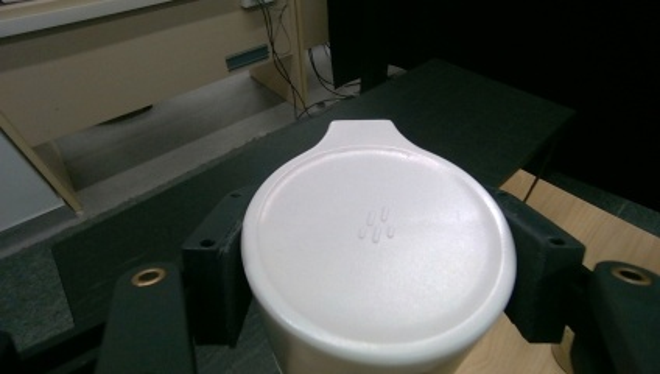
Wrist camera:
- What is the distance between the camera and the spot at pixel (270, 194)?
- About 0.088 meters
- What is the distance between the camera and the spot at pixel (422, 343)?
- About 0.062 meters
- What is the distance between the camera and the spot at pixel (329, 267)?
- About 0.074 meters
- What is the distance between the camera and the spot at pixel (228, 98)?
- About 2.181 meters
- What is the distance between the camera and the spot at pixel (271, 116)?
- About 2.034 meters
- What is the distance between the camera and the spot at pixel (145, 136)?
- About 1.899 meters
